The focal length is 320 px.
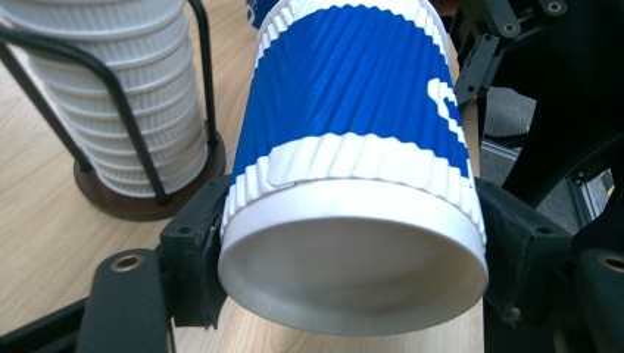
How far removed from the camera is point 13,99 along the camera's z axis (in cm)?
27.1

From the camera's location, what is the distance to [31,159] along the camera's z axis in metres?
0.239

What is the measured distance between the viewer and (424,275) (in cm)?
7.5

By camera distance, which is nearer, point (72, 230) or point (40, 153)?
point (72, 230)

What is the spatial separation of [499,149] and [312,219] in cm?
135.0

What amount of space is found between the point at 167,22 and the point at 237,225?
13.1 centimetres

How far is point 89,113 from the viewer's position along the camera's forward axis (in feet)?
0.533

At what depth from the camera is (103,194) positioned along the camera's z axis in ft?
0.722

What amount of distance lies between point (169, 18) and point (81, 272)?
163 mm

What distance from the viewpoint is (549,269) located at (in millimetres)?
67

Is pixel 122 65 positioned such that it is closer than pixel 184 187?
Yes

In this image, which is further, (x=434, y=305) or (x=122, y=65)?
(x=122, y=65)

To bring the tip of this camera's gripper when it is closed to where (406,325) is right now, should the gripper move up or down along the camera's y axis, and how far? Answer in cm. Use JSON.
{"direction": "down", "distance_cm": 3.3}

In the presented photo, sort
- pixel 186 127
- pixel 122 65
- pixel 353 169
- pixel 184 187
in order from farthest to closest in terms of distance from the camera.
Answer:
pixel 184 187
pixel 186 127
pixel 122 65
pixel 353 169

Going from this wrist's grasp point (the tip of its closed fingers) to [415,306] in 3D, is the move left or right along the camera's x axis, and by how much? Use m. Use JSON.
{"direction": "right", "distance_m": 0.018}

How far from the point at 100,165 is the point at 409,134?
20.5 centimetres

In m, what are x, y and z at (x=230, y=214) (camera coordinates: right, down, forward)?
(-0.017, 0.008, 0.068)

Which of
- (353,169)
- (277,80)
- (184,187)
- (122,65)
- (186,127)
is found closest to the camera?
(353,169)

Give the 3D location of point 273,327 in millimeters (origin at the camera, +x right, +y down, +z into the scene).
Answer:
(-24, 93, 196)

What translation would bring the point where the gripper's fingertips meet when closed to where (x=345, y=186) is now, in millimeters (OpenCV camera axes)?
(-4, -6, -57)

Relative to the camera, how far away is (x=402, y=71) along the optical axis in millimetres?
75

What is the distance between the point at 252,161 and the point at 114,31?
11.3cm

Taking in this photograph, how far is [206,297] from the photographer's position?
73mm

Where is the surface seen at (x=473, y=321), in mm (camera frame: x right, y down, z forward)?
(110, 99, 217)

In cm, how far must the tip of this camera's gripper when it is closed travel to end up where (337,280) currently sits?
3.9

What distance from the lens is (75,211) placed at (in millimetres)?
221
